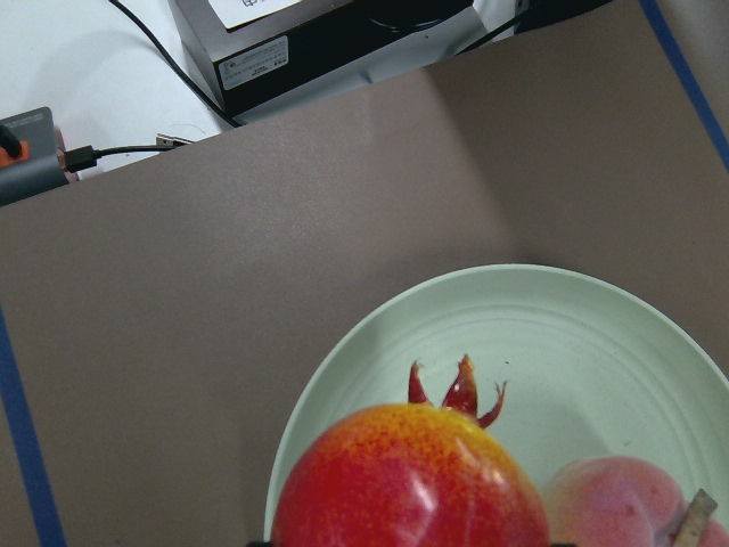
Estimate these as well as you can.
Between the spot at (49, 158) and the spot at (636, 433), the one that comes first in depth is the spot at (636, 433).
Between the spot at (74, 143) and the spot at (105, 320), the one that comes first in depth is the spot at (105, 320).
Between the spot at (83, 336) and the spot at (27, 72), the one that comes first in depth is the spot at (83, 336).
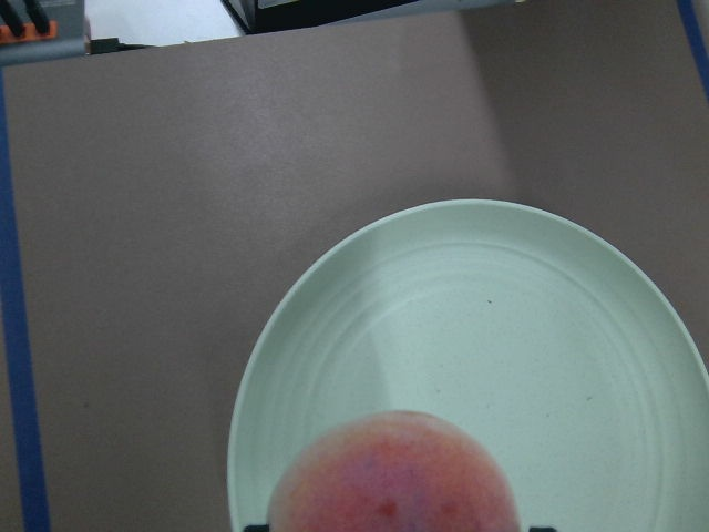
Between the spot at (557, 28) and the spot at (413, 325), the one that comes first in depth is the spot at (413, 325).
